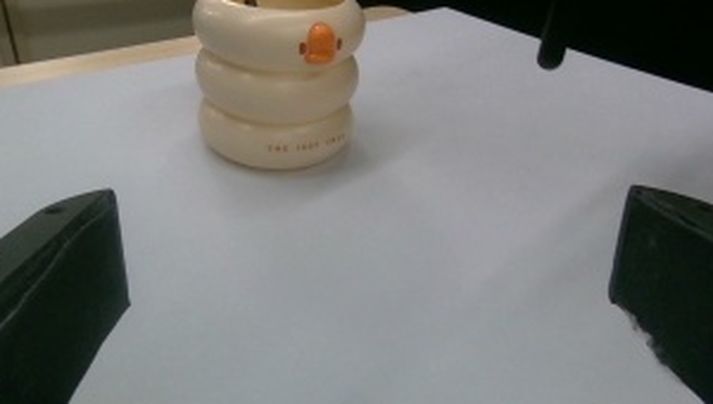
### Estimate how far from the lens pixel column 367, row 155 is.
13.7 inches from the camera.

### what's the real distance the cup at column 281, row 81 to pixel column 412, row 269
Close to 4.9 inches.

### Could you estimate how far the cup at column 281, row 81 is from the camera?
That's 11.1 inches.

